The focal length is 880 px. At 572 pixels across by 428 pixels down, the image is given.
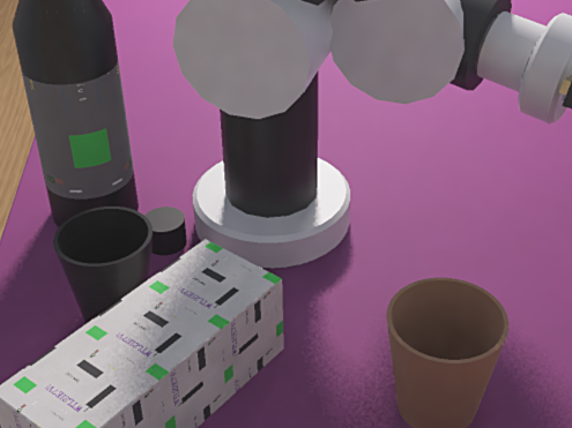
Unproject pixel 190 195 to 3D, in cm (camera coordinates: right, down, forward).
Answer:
(-8.9, -1.7, 83.0)

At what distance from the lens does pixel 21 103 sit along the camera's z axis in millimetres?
2561

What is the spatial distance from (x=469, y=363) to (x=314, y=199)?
10.26 inches

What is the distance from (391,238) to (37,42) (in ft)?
1.095

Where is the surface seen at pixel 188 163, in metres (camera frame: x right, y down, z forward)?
(-0.095, -0.050, 0.873)

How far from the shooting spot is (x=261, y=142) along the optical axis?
2.290 feet

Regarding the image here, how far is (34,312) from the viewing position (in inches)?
27.90

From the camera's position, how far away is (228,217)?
0.744m

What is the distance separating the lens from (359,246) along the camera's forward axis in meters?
0.766

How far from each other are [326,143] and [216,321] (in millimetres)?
349

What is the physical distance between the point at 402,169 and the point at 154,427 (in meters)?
0.395

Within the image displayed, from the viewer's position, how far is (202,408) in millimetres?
609

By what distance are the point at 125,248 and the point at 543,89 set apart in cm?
34.2

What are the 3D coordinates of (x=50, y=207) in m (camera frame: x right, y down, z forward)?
(-0.214, -0.007, 0.819)

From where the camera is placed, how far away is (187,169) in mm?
865

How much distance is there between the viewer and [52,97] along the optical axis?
701mm

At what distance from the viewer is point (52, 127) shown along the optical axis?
720mm
